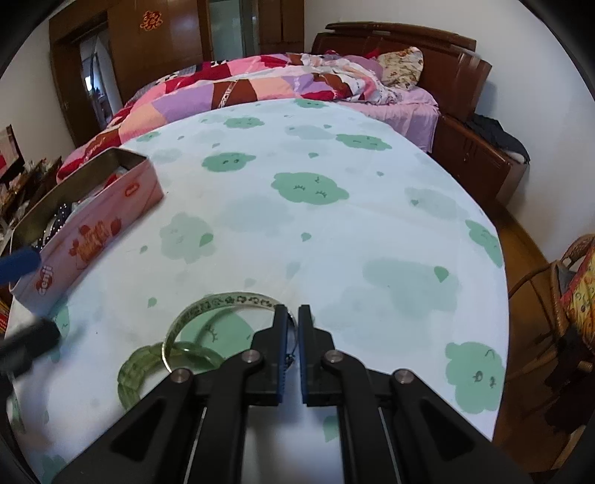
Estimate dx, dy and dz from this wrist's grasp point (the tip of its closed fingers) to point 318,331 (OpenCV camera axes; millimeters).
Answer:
(12, -2, -32)

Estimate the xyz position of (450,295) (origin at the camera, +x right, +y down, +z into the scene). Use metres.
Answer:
(0.105, 0.027, 0.121)

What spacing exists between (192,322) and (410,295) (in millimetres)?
136

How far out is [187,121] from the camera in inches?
13.46

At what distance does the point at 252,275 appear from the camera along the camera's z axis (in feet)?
0.480

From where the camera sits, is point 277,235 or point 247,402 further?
point 277,235

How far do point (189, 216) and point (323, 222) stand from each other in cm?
11.6

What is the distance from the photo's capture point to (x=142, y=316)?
127 millimetres

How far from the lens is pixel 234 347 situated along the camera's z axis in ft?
0.381

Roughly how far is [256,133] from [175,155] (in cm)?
11.6

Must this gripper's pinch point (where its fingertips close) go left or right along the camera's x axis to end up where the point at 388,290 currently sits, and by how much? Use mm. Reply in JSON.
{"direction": "right", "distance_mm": 60}

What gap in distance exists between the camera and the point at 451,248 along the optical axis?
14.4 cm

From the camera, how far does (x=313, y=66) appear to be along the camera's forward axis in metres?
1.009

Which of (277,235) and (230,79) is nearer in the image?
(277,235)

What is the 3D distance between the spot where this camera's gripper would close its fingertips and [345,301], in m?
0.033

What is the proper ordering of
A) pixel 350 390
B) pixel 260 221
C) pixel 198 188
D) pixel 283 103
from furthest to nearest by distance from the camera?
pixel 283 103
pixel 198 188
pixel 260 221
pixel 350 390

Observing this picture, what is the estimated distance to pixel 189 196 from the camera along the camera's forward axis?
0.669 feet

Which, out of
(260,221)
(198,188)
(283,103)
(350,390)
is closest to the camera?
(350,390)

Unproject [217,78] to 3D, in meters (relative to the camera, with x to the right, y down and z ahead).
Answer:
(-0.348, -0.835, 0.809)

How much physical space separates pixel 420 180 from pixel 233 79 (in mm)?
957

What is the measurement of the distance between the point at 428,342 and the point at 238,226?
15.6 centimetres

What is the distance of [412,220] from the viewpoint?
0.167 m

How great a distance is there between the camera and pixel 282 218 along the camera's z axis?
177mm

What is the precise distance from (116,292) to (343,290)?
0.167m

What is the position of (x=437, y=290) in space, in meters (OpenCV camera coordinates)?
(0.096, 0.024, 0.125)

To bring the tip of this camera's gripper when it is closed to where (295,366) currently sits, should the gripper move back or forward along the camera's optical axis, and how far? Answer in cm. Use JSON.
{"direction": "back", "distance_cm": 1.9}
